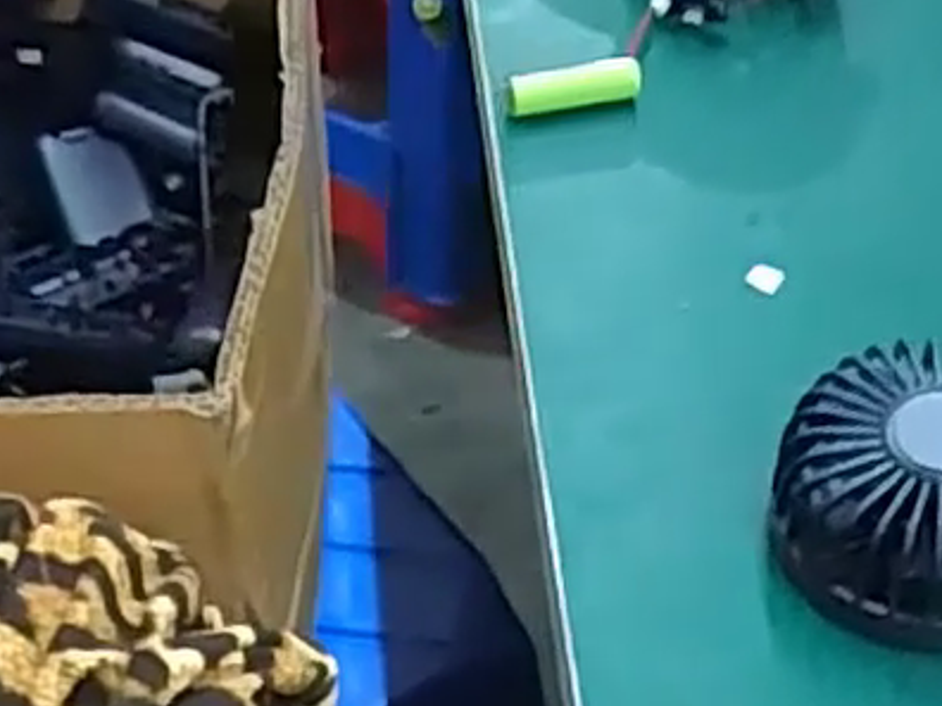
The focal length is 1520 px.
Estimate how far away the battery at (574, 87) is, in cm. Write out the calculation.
Edges: (505, 99), (642, 76)
Physical size: about 5.2 cm
Size in pixels = sqrt((642 - 505)^2 + (99 - 76)^2) = 139 px
Depth = focal length * physical size / size in pixels = 1520 * 5.2 / 139 = 56.9 cm
